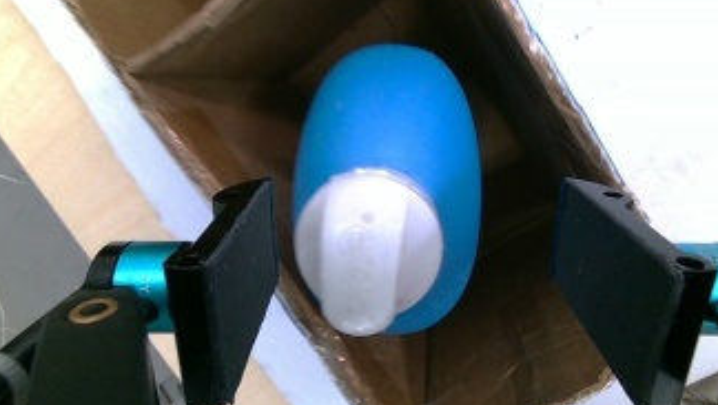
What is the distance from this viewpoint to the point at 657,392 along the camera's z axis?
0.073 metres

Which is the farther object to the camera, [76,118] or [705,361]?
[76,118]

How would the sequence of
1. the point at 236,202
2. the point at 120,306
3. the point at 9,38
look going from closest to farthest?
the point at 120,306 → the point at 236,202 → the point at 9,38

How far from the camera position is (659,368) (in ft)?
0.235

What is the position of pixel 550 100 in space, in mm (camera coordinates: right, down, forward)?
(49, -26, 120)

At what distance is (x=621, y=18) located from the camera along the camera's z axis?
10.10 inches

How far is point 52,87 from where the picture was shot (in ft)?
1.055

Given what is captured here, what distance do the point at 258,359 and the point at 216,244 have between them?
0.911 ft

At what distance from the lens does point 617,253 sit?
0.081m

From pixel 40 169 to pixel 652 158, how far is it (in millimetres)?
390

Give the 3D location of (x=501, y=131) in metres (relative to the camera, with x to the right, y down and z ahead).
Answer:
(0.083, -0.041, 0.277)

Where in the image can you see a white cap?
[371, 248]

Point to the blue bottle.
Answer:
(388, 160)

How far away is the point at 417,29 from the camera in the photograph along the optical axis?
0.273 meters

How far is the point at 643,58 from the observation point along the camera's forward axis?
0.258 m

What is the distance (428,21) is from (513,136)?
0.081m

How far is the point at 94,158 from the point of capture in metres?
0.327

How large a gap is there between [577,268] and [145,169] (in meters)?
0.298

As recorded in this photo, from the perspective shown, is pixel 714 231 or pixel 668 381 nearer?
pixel 668 381
